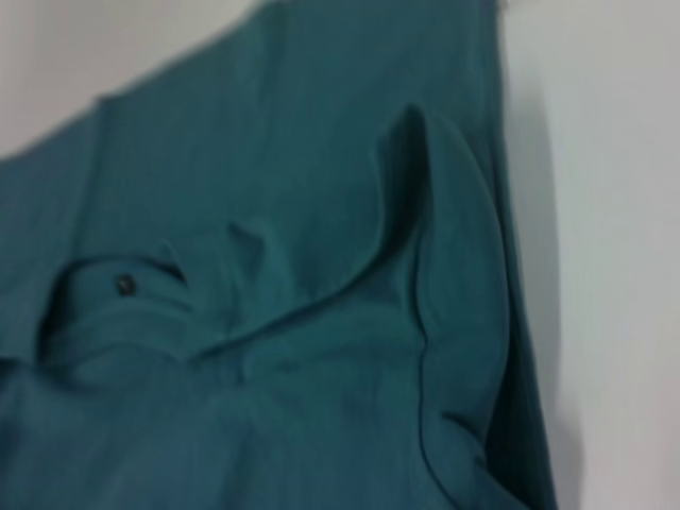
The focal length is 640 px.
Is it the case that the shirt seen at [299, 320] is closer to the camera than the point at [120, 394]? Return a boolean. True
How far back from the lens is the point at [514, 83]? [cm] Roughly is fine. 32 centimeters.
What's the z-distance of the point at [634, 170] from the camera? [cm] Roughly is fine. 27 centimeters.
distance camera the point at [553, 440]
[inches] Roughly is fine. 10 inches.
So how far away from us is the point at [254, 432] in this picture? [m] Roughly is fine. 0.32 meters.
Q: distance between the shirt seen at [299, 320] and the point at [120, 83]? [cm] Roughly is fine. 33 centimeters.
